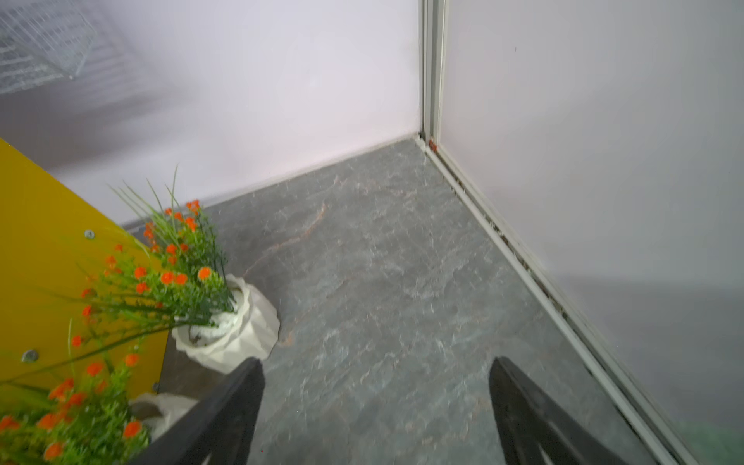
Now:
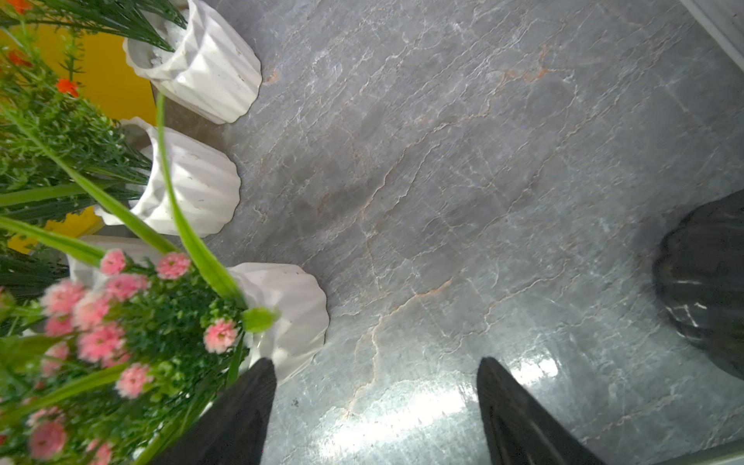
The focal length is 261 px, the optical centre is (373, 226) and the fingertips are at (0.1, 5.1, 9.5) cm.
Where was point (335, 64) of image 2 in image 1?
[343, 346]
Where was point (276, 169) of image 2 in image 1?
[268, 445]
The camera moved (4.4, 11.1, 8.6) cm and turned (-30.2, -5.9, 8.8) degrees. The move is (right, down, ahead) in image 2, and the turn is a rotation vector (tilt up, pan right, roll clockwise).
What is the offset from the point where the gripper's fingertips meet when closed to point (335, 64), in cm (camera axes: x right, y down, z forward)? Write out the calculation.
In image 1: (343, 346)
Lens distortion: small, but non-square pixels can throw off triangulation
Depth ≈ 26.2 cm
Right of the camera ≈ -3.8 cm
Down from the camera ≈ -15.2 cm
Offset = (right, down, depth) − fingertips = (-3.8, -15.2, 26.2) − (0.1, 5.1, 9.5) = (-3.9, -20.3, 16.7) cm
Is that point where the fingertips would close? no
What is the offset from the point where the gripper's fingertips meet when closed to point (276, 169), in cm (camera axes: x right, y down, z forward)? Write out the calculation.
In image 1: (268, 445)
Lens distortion: small, but non-square pixels can throw off triangulation
Depth ≈ 26.7 cm
Right of the camera ≈ -9.9 cm
Down from the camera ≈ -5.4 cm
Offset = (right, down, depth) − fingertips = (-9.9, -5.4, 26.7) − (0.1, 5.1, 9.5) = (-10.0, -10.5, 17.2) cm
Is that point where the fingertips would close? no
